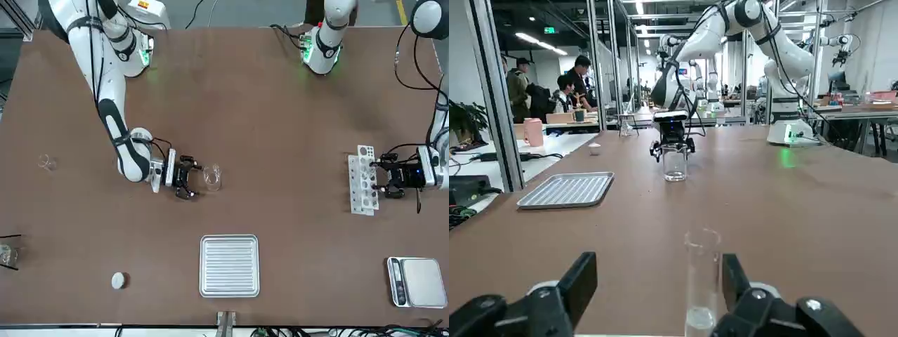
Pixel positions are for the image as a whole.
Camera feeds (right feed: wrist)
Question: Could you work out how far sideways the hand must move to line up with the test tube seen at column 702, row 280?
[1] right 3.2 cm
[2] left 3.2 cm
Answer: [1] right 3.2 cm

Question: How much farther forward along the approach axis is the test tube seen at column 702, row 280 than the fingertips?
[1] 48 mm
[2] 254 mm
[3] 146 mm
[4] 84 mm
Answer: [4] 84 mm

